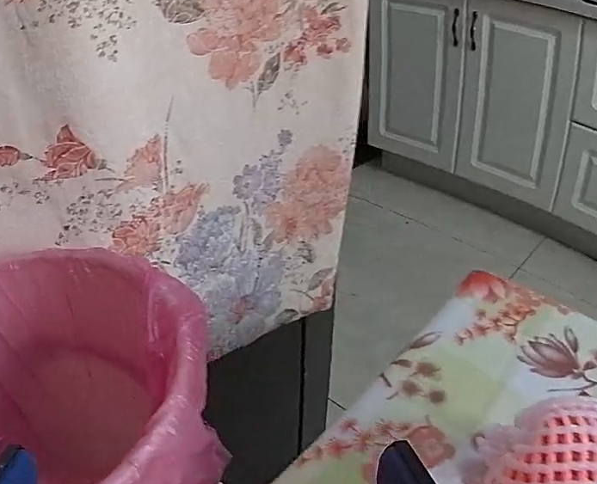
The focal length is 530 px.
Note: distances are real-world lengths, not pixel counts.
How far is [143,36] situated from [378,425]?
0.328 m

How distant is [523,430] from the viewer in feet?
0.774

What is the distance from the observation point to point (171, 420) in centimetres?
21.8

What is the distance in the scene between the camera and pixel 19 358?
1.190 feet

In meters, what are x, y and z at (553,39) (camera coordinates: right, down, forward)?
(0.771, -0.615, 1.370)

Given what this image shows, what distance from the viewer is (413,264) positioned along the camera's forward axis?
154.2cm

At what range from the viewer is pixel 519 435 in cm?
23.9

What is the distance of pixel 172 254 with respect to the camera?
474 millimetres

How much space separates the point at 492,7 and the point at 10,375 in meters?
1.614

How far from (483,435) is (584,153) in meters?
1.437

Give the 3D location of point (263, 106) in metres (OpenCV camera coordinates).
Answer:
(-0.031, -0.134, 0.512)

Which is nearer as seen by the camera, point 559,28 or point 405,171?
point 559,28

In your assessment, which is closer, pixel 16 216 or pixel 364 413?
pixel 364 413

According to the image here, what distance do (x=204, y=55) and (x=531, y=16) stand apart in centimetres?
133.9

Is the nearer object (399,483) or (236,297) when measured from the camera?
(399,483)

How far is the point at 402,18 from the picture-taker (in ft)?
5.559

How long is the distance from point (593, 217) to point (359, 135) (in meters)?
0.981

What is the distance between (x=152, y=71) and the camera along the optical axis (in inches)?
15.72

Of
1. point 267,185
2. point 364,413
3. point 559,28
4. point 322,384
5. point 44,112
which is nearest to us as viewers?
point 364,413

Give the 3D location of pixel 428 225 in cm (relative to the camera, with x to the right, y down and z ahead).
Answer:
(43.3, -6.1, 172.9)

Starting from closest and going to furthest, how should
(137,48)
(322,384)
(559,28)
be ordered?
(137,48) → (322,384) → (559,28)

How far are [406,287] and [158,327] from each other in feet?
4.030

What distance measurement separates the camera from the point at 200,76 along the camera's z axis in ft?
1.458
